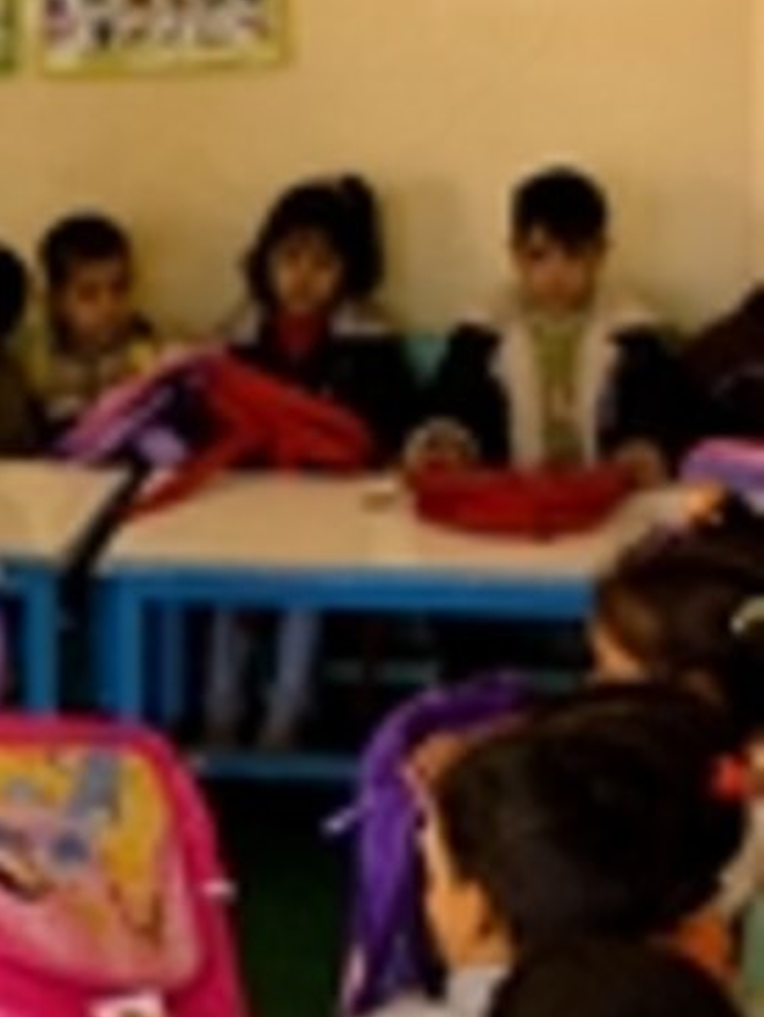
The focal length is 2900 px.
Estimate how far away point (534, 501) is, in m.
3.96
